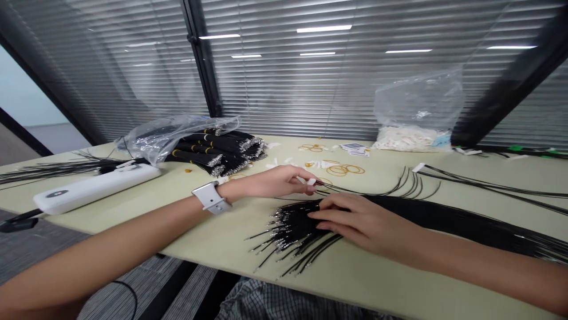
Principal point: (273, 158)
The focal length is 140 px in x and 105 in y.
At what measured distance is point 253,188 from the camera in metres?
0.178

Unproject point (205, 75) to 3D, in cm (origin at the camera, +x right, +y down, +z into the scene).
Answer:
(-27.8, -45.3, 57.4)

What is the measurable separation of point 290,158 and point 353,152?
22.5 centimetres

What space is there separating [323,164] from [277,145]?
208mm

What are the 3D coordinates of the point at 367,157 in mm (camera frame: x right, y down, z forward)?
(281, -5, 416)

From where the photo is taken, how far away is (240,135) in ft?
1.364

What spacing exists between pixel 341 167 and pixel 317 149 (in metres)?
0.150

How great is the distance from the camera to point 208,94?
61.3cm

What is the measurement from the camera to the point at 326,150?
470 millimetres

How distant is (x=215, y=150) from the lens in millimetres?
395

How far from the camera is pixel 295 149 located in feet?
1.535

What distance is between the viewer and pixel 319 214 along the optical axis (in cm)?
18.2

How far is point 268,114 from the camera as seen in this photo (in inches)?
26.46

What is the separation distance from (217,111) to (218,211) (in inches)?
26.10

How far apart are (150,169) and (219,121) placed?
0.251 m

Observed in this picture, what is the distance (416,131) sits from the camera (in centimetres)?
43.4

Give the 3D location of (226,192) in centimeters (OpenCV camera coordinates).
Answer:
(-5.6, 5.4, 16.9)
